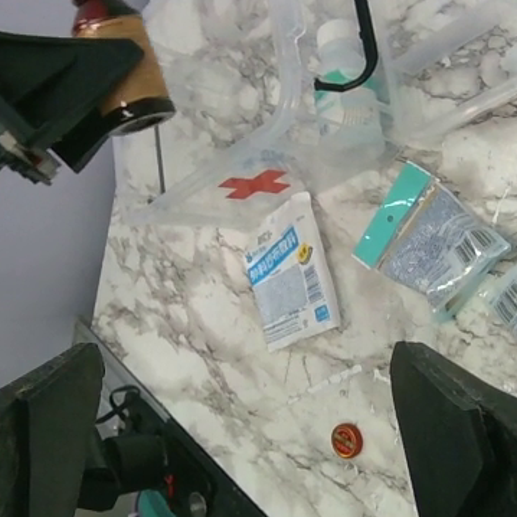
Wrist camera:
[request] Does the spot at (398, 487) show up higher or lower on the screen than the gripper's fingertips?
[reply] In the image, the spot at (398, 487) appears lower than the gripper's fingertips.
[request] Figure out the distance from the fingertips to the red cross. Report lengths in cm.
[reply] approx 29.3 centimetres
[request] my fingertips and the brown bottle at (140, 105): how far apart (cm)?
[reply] 23.2 centimetres from the fingertips.
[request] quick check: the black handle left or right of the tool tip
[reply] That's right.
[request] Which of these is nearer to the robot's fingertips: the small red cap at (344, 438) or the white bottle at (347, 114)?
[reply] Nearer: the white bottle
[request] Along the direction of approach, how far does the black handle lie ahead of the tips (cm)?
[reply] The black handle is 23.1 centimetres ahead.
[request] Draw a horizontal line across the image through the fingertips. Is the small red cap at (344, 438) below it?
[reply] Yes.
